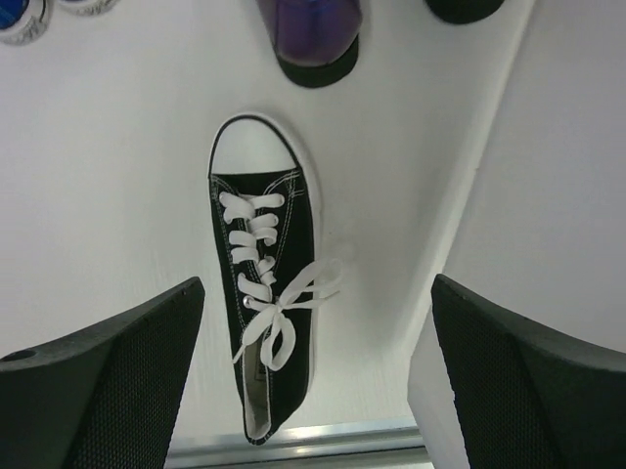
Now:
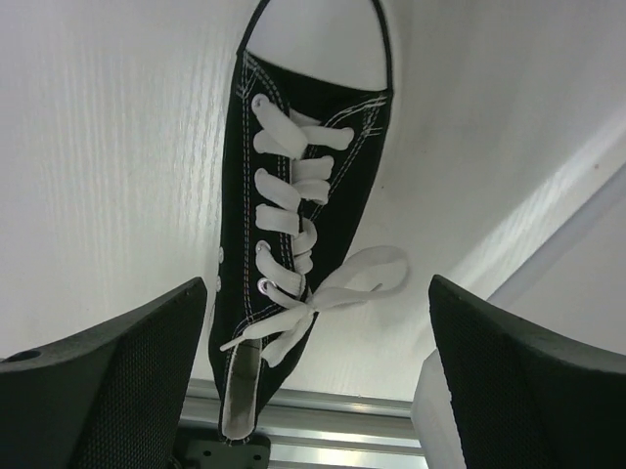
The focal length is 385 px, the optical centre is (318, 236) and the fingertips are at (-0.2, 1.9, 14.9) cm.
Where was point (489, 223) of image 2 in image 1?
[419, 235]
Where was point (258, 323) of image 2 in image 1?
[248, 327]
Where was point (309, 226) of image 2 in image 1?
[269, 257]
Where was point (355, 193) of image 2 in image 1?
[304, 236]
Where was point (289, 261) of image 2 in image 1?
[256, 278]
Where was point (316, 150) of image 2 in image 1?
[262, 212]
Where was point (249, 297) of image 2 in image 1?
[241, 315]
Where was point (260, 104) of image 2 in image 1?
[223, 196]
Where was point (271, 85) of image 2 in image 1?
[226, 184]
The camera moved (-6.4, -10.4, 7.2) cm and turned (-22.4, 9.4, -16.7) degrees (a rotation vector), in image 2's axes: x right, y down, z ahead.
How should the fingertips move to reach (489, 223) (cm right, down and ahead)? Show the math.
Same point in image 1: (419, 235)
Lens distortion: small
With the camera's turn undone = (419, 235) rotated by (22.4, -9.4, 16.7) degrees = (377, 103)
Parallax in y = 103 - 223 = -120 px
Pixels from centre = 103 - 236 = -133 px
Depth = (focal length * move down - pixels from centre * move ahead) / parallax = (385 * (-10.4) - (-133) * 7.2) / (-120) = (-4004 - (-957.6)) / (-120) = -3046.4 / (-120) = 25.4 cm
Right of the camera = (x - centre x) * depth / focal length = (489 - 318) * 25.4 / 385 = 11.3 cm
Down from the camera = (y - centre y) * depth / focal length = (223 - 236) * 25.4 / 385 = -0.9 cm
From the fingertips = (right, down, depth) - fingertips = (11.3, -0.9, 25.4) - (-0.2, 1.9, 14.9) = (11.5, -2.8, 10.5) cm
Between the fingers? no
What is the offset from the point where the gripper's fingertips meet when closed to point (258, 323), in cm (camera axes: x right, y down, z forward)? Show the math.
Same point in image 1: (248, 327)
Lens distortion: small
With the camera's turn undone = (248, 327) rotated by (22.4, -9.4, 16.7) degrees = (179, 142)
Parallax in y = 142 - 323 = -181 px
Pixels from centre = 142 - 236 = -94 px
Depth = (focal length * move down - pixels from centre * move ahead) / parallax = (385 * (-10.4) - (-94) * 7.2) / (-181) = (-4004 - (-676.8)) / (-181) = -3327.2 / (-181) = 18.4 cm
Right of the camera = (x - centre x) * depth / focal length = (258 - 318) * 18.4 / 385 = -2.9 cm
Down from the camera = (y - centre y) * depth / focal length = (323 - 236) * 18.4 / 385 = 4.2 cm
From the fingertips = (right, down, depth) - fingertips = (-2.9, 4.2, 18.4) - (-0.2, 1.9, 14.9) = (-2.7, 2.3, 3.5) cm
Between the fingers? no
